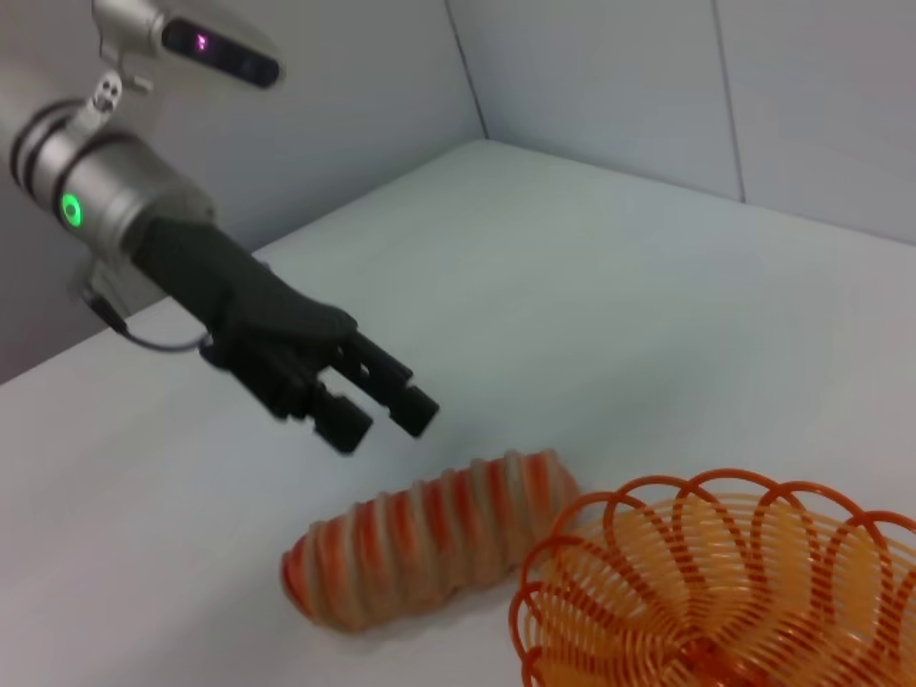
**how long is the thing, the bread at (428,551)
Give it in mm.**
It's about 142 mm long.

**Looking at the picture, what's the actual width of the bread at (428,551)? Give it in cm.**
Somewhere near 5.4 cm.

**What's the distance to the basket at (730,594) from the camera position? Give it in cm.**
Estimated at 34.7 cm.

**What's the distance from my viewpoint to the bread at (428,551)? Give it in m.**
Approximately 0.399 m.

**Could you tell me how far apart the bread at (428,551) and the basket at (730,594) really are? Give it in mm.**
~133 mm

